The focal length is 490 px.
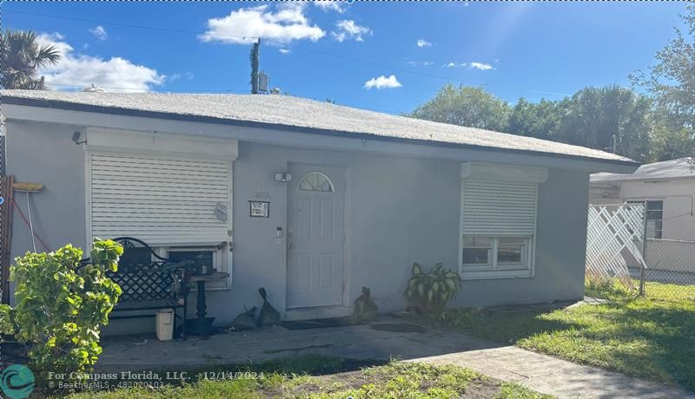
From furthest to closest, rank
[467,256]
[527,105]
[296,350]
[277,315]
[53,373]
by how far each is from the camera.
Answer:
[527,105]
[467,256]
[277,315]
[296,350]
[53,373]

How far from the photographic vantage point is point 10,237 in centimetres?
580

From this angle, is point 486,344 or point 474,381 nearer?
point 474,381

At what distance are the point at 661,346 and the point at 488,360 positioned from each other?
7.97 feet

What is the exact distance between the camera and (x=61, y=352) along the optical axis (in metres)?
4.22

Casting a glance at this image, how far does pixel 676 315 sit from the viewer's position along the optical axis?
27.0 feet

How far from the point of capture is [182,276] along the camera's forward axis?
19.9ft

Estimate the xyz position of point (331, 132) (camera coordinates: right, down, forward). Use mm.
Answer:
(-212, -888, 6480)

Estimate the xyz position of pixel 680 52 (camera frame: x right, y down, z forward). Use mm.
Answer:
(6810, -3010, 10039)

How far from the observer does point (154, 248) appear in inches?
256

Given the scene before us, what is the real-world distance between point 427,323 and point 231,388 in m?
3.84

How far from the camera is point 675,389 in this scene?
187 inches

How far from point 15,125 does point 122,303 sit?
2442 mm

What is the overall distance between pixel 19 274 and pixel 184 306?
213 centimetres

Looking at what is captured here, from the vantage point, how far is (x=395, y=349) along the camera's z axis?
5.91 m

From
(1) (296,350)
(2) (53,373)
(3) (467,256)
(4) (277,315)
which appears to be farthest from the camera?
(3) (467,256)

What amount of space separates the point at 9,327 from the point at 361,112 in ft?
24.8

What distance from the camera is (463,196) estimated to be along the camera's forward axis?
8.81 m

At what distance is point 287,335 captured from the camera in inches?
254

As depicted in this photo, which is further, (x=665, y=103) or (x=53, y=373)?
(x=665, y=103)

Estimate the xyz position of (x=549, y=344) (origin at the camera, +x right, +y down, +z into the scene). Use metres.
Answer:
(2.53, 1.82, 6.16)

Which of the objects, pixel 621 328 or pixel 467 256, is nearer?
pixel 621 328

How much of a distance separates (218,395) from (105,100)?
368 centimetres
